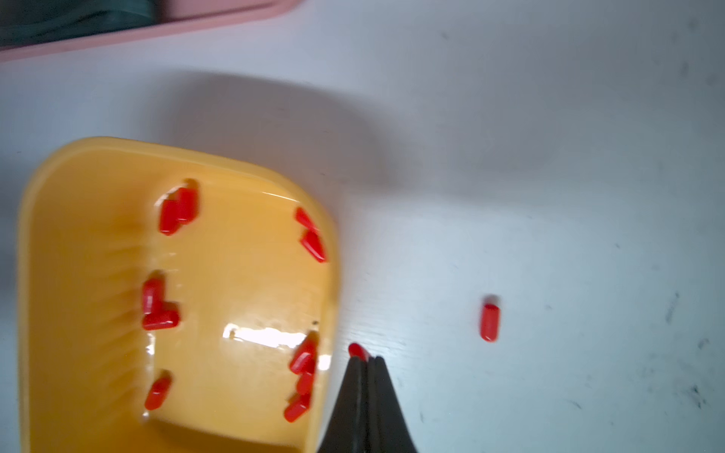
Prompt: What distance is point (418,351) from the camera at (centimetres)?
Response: About 19.2 cm

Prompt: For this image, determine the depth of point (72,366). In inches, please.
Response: About 6.4 in

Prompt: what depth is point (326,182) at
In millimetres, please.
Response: About 179 mm

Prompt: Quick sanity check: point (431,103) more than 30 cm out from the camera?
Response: No

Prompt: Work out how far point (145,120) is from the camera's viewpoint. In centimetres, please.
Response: About 18.0 cm

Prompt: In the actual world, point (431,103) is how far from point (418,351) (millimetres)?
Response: About 166 mm

